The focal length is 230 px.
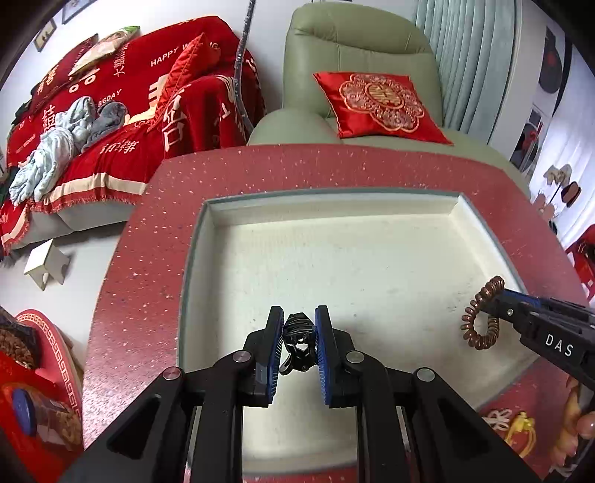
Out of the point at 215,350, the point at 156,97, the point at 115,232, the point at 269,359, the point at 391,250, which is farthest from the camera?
the point at 115,232

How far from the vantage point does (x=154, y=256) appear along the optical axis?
20.2 cm

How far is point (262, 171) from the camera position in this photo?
0.290 metres

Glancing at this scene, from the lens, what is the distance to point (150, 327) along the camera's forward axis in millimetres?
157

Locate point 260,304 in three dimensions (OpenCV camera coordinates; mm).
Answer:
(-30, 38, 171)

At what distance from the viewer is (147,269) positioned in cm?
19.1

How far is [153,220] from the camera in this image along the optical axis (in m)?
0.233

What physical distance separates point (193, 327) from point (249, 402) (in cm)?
9.2

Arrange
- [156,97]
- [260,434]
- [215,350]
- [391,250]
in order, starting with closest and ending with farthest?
[260,434] < [215,350] < [391,250] < [156,97]

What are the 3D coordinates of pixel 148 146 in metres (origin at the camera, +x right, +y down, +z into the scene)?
(-0.503, -0.357, 0.579)

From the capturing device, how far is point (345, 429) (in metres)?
0.115

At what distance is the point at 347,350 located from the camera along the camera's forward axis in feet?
0.270

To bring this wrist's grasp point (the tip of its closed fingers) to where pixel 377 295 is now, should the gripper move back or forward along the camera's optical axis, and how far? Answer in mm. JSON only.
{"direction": "forward", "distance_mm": 46}

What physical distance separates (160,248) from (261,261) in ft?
0.376

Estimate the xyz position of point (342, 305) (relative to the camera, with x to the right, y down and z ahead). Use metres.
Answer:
(0.032, 0.039, 0.171)

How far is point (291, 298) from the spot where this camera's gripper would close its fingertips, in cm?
4.5

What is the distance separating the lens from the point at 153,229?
0.738 feet

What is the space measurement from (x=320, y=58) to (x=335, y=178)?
2.720 ft

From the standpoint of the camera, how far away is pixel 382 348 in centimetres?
14.9

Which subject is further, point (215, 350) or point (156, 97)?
point (156, 97)

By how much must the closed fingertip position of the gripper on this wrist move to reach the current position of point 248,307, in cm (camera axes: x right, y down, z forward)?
(-3.9, 0.6, 3.9)

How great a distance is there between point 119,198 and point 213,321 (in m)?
0.821

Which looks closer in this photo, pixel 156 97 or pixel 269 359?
pixel 269 359

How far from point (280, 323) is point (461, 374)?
15.5 centimetres

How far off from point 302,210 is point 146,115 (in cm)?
114.5

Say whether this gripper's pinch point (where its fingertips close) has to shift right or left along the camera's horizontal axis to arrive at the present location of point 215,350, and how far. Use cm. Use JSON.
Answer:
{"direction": "left", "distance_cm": 6.1}

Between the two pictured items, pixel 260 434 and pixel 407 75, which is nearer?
pixel 260 434
